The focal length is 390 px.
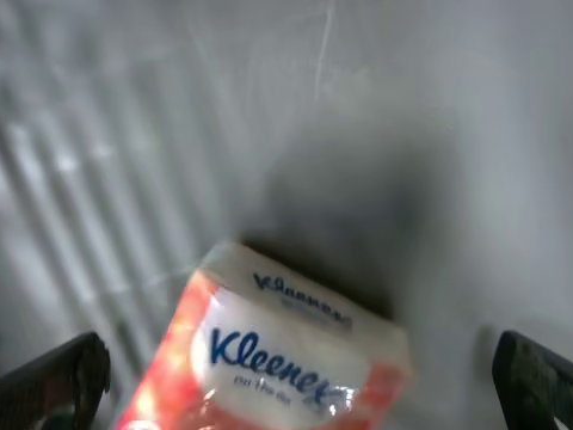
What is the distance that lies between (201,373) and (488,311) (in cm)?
7.4

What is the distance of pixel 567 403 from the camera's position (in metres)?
0.07

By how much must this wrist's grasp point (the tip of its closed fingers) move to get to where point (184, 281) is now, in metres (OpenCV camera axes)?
(-0.031, -0.016, 0.013)

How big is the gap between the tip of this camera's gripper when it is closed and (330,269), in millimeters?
23

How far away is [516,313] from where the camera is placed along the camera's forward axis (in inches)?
3.90

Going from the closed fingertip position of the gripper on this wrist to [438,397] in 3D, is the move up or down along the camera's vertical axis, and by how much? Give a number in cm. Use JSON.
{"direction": "down", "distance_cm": 1.7}

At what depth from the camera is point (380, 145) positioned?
0.09 meters

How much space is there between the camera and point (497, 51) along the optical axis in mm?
87

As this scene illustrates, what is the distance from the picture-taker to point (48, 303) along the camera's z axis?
0.12 metres

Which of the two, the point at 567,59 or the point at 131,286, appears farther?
the point at 131,286

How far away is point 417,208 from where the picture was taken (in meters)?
0.10

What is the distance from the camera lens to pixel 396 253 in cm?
9.9

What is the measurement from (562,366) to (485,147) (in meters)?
0.05

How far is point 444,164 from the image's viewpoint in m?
0.09

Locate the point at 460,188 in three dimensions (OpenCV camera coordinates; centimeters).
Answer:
(4.3, -0.7, 9.4)

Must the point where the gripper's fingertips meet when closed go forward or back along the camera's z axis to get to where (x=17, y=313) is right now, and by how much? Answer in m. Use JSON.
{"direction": "forward", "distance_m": 0.021}

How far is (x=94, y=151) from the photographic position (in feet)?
0.34

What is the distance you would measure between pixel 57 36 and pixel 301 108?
0.06 meters

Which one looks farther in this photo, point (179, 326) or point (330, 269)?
point (330, 269)

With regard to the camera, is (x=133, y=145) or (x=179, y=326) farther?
(x=133, y=145)

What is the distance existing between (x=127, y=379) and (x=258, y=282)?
62 millimetres

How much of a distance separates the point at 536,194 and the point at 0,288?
149mm

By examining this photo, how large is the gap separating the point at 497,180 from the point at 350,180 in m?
0.04

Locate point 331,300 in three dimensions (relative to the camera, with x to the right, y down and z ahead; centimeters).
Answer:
(1.1, 2.1, 9.6)

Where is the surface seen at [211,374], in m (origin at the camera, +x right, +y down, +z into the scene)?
(-0.015, 0.033, 0.079)
